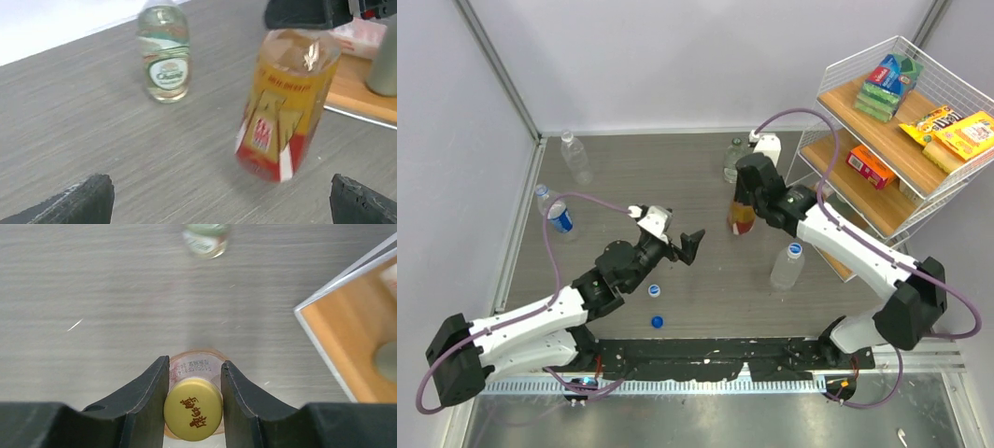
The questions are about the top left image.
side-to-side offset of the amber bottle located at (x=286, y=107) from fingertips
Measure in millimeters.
Right 48 mm

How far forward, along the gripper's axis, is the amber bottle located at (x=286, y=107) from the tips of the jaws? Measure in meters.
0.123 m

